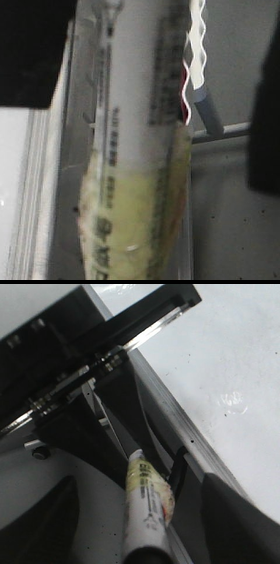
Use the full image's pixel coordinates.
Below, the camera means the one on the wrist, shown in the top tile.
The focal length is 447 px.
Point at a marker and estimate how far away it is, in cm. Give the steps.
Location: (134, 220)
Edges: (79, 200), (180, 210)
Apparent size = sqrt((180 - 79)**2 + (210 - 200)**2) = 101 px
Real size ~ 1.9 cm
Distance from the camera = focal length * real size / apparent size = 447 * 1.9 / 101 = 8.4 cm
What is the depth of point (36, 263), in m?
0.206
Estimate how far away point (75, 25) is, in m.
0.267
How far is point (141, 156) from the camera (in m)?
0.073
